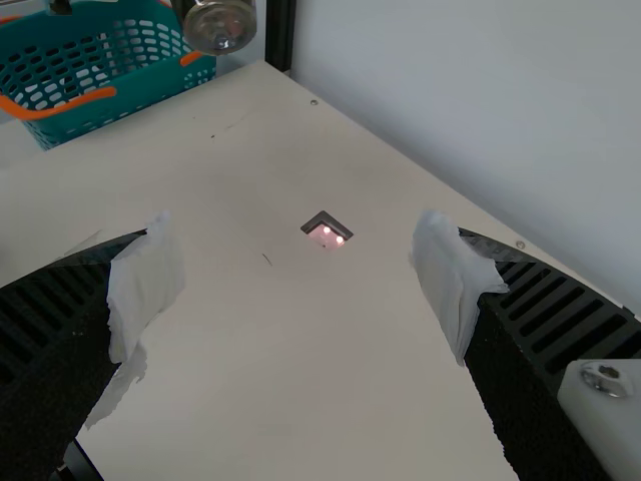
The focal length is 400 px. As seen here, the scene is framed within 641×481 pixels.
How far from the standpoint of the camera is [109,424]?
40.3cm

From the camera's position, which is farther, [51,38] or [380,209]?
[51,38]

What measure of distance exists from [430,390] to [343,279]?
0.174 meters

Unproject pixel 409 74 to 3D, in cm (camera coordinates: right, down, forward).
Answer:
(14.6, -27.5, 64.9)

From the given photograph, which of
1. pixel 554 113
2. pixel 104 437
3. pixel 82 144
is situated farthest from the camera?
pixel 82 144

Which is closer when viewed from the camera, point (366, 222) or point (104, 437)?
point (104, 437)

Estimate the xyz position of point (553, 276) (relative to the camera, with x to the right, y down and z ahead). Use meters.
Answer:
(0.051, 0.008, 0.085)

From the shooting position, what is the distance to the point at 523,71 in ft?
1.734

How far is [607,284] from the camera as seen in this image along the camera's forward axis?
0.602 metres

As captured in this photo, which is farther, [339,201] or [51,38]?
[51,38]

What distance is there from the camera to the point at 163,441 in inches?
15.76

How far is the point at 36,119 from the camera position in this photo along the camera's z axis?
1.868ft

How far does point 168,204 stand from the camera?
57.0 centimetres

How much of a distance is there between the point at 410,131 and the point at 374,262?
0.287 meters

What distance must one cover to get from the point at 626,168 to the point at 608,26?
17.8 cm

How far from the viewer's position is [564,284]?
8.3 centimetres

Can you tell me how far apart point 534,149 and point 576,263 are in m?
0.197

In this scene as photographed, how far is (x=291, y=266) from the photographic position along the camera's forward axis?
535 millimetres

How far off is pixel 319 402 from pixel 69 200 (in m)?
0.444

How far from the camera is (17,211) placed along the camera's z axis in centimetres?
53.4

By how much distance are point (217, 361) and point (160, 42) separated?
2.440ft

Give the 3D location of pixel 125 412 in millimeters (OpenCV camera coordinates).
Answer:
(-207, 182, 411)

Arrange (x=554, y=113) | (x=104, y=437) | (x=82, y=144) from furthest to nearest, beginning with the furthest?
(x=82, y=144)
(x=554, y=113)
(x=104, y=437)
